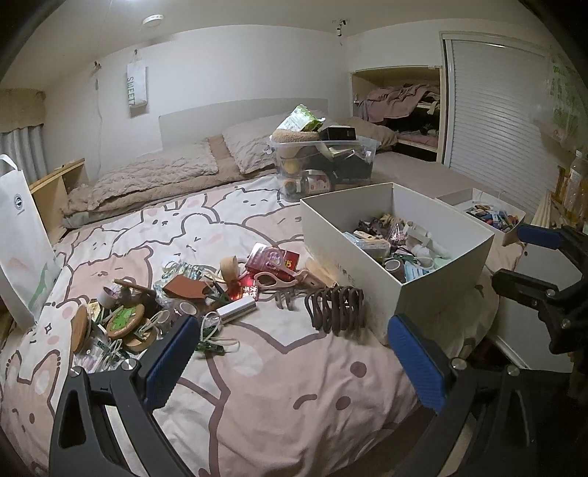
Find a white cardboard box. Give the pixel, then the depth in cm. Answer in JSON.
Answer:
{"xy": [437, 286], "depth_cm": 25.4}

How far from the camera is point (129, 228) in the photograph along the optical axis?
67.1 cm

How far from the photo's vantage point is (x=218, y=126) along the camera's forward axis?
118.5 centimetres

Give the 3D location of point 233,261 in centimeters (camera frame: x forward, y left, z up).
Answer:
(40.4, 10.6, -1.8)

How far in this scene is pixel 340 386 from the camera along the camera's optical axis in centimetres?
24.2

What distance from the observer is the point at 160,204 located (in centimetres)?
82.4

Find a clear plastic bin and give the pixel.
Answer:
(323, 165)

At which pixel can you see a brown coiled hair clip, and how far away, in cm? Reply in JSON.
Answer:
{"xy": [336, 306], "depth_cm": 30.3}

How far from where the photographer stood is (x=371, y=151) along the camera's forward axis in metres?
0.708

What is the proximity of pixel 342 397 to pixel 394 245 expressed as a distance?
36.5 cm

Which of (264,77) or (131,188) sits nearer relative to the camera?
(131,188)

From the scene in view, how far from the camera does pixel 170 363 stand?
0.250 feet

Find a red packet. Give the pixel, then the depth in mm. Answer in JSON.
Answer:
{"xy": [271, 256], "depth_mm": 407}

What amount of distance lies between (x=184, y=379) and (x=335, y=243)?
12.20 inches

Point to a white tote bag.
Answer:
(22, 242)

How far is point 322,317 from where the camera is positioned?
31.9 cm

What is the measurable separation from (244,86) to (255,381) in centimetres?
151.2

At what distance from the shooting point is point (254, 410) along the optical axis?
0.723 feet

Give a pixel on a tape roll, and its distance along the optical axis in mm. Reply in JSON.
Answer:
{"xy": [230, 266], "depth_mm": 385}

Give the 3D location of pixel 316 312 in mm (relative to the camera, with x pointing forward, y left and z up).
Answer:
(323, -36, -90)

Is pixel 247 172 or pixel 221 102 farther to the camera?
pixel 221 102

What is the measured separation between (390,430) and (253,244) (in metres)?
0.474

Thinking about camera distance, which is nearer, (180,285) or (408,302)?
(408,302)
